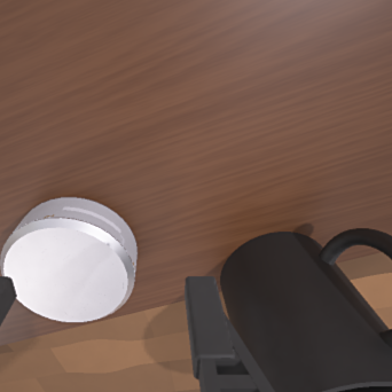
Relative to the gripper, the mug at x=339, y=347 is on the right.
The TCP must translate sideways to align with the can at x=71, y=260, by 3.3 cm left.
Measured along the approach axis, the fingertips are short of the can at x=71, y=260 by 7.4 cm.
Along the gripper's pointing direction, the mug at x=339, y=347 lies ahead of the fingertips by 1.6 cm.
